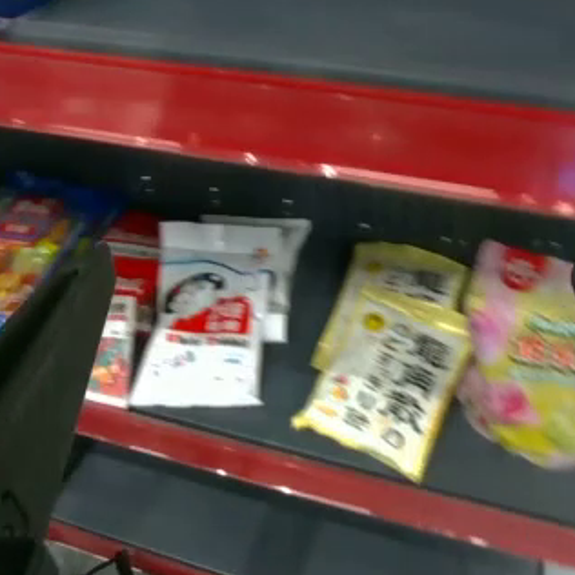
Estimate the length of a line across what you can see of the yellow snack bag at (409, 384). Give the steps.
Physical size ≈ 11.7 cm
Edges: (340, 353), (448, 402)
Size in pixels = √((448 − 340)² + (402 − 353)²) = 119 px
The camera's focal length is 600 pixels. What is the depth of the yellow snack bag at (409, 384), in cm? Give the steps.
Distance from the camera = focal length × physical size ÷ size in pixels = 600 × 11.7 ÷ 119 = 59.0 cm
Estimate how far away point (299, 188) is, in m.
0.724
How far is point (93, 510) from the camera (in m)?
0.965
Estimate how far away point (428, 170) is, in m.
0.247
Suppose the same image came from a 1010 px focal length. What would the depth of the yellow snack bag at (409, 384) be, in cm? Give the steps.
Distance from the camera = focal length × physical size ÷ size in pixels = 1010 × 11.7 ÷ 119 = 99.3 cm
